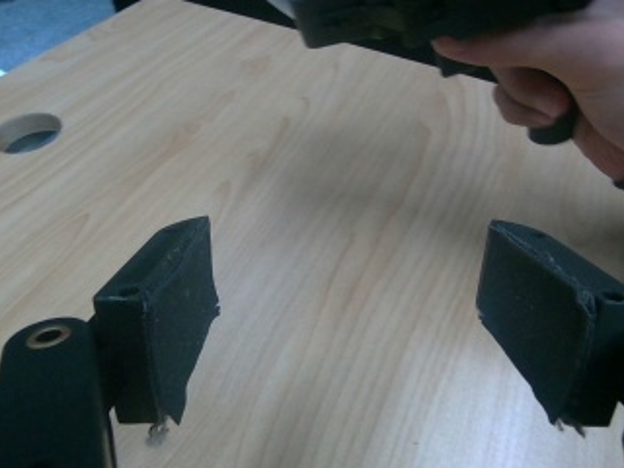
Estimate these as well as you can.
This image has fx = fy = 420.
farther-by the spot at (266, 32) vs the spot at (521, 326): 0.35 metres
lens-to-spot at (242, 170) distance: 0.30 metres
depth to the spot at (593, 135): 0.20 metres
